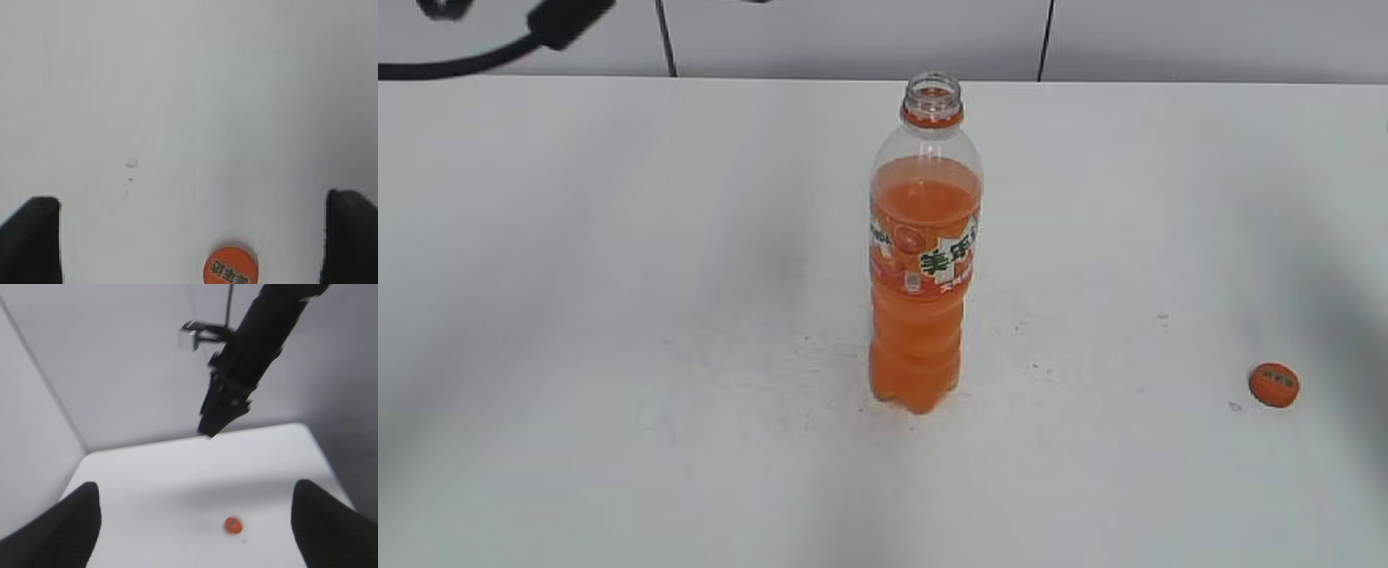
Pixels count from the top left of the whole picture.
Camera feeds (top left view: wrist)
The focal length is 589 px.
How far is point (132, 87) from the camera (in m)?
0.354
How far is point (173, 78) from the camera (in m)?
0.352
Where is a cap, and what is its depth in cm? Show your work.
Position in the image: (231, 273)
Edge pixels: (202, 274), (258, 274)
Apparent span = 258 - 202 = 56 px
Actual span ~ 2.9 cm
Depth = focal length * actual span / apparent span = 589 * 2.9 / 56 = 30.5 cm
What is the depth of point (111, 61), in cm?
36.1
